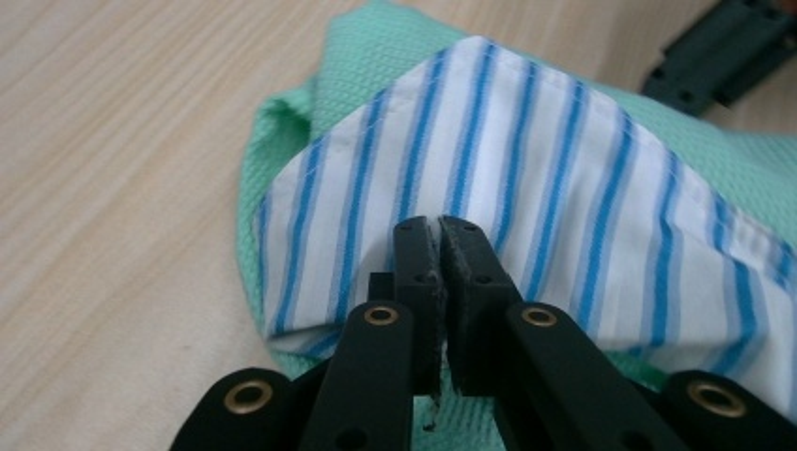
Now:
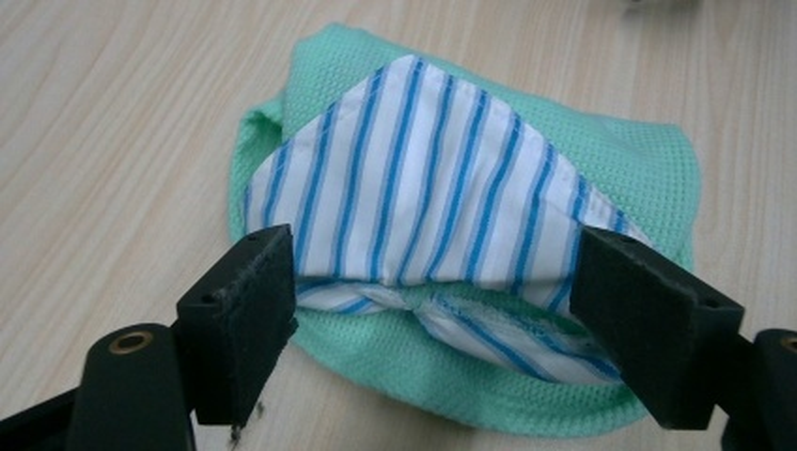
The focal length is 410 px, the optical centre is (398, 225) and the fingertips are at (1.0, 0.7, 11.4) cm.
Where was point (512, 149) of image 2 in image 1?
[624, 157]
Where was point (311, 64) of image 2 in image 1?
[352, 43]
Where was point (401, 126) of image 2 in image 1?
[469, 124]
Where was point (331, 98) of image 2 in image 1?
[378, 86]
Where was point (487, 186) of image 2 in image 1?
[595, 206]
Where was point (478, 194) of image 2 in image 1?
[582, 216]
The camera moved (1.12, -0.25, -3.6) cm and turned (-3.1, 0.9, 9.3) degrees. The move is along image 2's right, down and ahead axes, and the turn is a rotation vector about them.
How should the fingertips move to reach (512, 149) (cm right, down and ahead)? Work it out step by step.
Match in image 1: (624, 157)
Lens distortion: small
With the camera's turn undone = (624, 157) rotated by (3.1, -0.9, -9.3) degrees = (603, 99)
Disparity in x = 603 − 512 = 91 px
Pixels from centre = 603 − 398 = 205 px
Depth = (focal length × move right − pixels from centre × move ahead) / disparity = (410 × 1.12 − 205 × (-3.6)) / 91 = (459.2 − (-738)) / 91 = 1197.2 / 91 = 13.2 cm
Right of the camera = (x − centre x) × depth / focal length = (512 − 398) × 13.2 / 410 = 3.7 cm
Down from the camera = (y − centre y) × depth / focal length = (149 − 225) × 13.2 / 410 = -2.4 cm
From the fingertips = (right, down, depth) − fingertips = (3.7, -2.4, 13.2) − (1.0, 0.7, 11.4) = (2.7, -3.1, 1.8) cm
Would closing now pinch that exact spot? no
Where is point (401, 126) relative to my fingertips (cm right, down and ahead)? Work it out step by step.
Match in image 1: (469, 124)
Lens distortion: small
With the camera's turn undone = (469, 124) rotated by (3.1, -0.9, -9.3) degrees = (444, 91)
Disparity in x = 444 − 401 = 43 px
Pixels from centre = 444 − 398 = 46 px
Depth = (focal length × move right − pixels from centre × move ahead) / disparity = (410 × 1.12 − 46 × (-3.6)) / 43 = (459.2 − (-165.6)) / 43 = 624.8 / 43 = 14.5 cm
Right of the camera = (x − centre x) × depth / focal length = (401 − 398) × 14.5 / 410 = 0.1 cm
Down from the camera = (y − centre y) × depth / focal length = (126 − 225) × 14.5 / 410 = -3.5 cm
From the fingertips = (right, down, depth) − fingertips = (0.1, -3.5, 14.5) − (1.0, 0.7, 11.4) = (-0.9, -4.2, 3.1) cm
Would closing now pinch that exact spot? no
